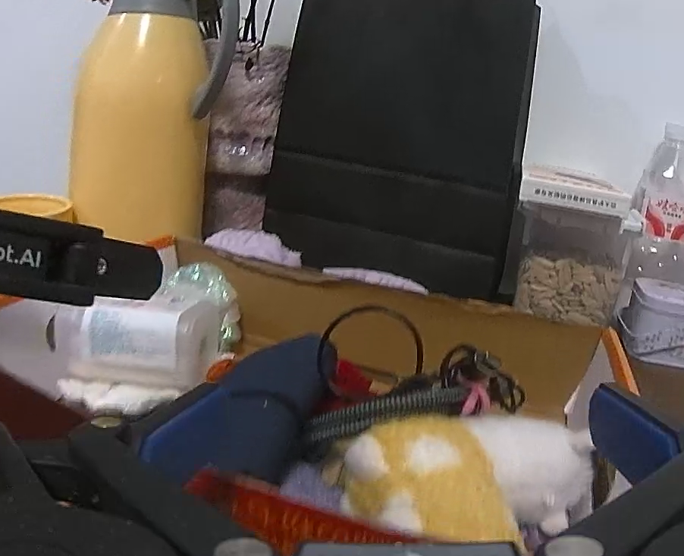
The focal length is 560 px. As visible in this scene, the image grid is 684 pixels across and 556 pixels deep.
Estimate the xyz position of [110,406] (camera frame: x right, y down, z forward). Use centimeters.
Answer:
(-12.3, 6.8, 27.6)

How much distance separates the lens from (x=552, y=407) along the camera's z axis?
1.161 feet

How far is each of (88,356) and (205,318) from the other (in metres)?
0.070

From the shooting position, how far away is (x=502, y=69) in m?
0.471

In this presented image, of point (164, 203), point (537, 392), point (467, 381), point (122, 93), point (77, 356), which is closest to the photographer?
point (467, 381)

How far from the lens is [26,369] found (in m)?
0.282

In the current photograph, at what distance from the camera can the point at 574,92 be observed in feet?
1.814

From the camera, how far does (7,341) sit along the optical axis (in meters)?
0.270

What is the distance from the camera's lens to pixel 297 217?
1.943 ft

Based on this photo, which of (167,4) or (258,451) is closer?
(258,451)

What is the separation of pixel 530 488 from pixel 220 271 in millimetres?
275

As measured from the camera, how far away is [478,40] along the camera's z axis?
476mm

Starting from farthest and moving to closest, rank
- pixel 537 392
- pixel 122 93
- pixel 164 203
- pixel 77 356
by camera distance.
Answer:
pixel 164 203
pixel 122 93
pixel 537 392
pixel 77 356

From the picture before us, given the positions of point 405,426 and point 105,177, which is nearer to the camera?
point 405,426

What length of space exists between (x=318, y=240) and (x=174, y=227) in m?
0.154

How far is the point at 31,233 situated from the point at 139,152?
0.376m

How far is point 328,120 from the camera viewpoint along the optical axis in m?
0.557

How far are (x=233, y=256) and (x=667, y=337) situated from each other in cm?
37.7

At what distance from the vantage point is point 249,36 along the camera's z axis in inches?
22.05

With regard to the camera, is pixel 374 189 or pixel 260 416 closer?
pixel 260 416

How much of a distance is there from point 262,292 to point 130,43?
25.5cm

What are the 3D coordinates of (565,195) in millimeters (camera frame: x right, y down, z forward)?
(184, -68, 439)

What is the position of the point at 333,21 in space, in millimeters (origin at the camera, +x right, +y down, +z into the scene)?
(-14, -259, 534)
